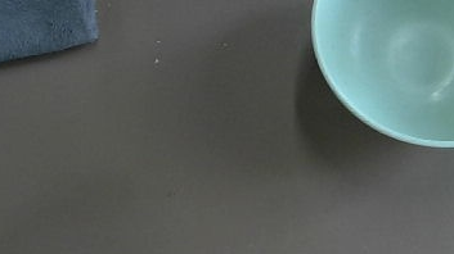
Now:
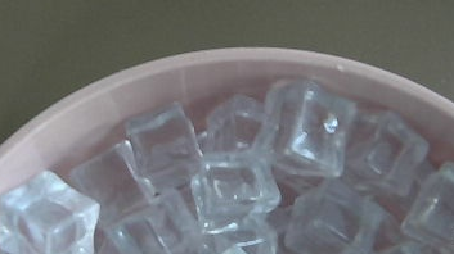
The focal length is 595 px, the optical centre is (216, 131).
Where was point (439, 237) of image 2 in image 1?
out of view
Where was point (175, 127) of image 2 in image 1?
out of view
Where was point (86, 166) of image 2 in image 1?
out of view
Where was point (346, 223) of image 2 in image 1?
out of view
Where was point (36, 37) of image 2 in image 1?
out of view
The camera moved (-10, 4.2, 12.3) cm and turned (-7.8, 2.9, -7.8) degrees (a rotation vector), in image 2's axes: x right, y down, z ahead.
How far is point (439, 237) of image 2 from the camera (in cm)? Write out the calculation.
Same point in image 1: out of view, so can't triangulate
Depth ≈ 17.7 cm
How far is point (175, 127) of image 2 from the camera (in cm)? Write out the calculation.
Same point in image 1: out of view, so can't triangulate
Depth ≈ 19.4 cm
